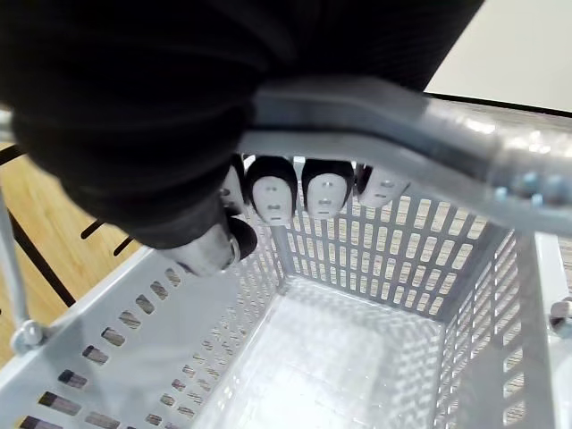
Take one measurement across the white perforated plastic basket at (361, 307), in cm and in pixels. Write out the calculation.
True span: about 25.3 cm
Edges: (71, 307), (548, 307)
Span in the image = 548 - 71 = 477 px
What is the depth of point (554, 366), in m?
0.11
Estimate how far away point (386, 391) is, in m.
0.28
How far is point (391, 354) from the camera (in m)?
0.30
